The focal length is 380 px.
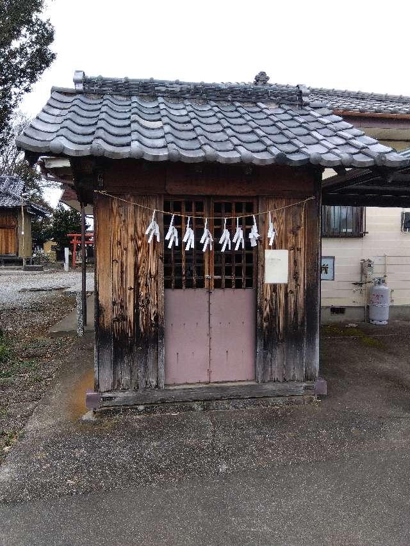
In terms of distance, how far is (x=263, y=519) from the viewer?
287cm

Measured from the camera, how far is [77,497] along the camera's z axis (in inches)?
123

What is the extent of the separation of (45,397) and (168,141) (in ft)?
12.5

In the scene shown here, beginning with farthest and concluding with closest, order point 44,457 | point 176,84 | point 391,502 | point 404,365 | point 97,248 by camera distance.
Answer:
point 404,365, point 176,84, point 97,248, point 44,457, point 391,502

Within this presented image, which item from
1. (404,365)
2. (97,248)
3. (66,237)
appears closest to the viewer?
(97,248)

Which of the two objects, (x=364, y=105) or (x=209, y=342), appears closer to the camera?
(x=209, y=342)

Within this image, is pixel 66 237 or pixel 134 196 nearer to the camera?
pixel 134 196

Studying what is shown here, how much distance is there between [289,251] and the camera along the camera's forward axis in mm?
4898

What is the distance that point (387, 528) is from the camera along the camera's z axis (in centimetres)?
277

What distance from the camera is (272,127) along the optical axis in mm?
4965

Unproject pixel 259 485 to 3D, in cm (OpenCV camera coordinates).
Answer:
(47, 186, 328)

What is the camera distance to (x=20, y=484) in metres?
3.31

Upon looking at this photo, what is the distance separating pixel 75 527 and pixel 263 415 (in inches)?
97.4

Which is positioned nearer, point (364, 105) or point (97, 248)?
point (97, 248)

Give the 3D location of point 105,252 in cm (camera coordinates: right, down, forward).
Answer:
(-121, -25, 458)

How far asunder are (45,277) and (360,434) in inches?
868

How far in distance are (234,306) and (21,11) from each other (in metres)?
9.47

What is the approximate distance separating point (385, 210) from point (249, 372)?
7263 millimetres

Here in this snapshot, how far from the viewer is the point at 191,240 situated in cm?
458

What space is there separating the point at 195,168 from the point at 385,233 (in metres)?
7.45

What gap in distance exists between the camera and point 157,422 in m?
4.42

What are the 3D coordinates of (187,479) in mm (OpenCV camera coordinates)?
(-158, 1852, 3373)

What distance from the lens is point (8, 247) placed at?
2602 cm
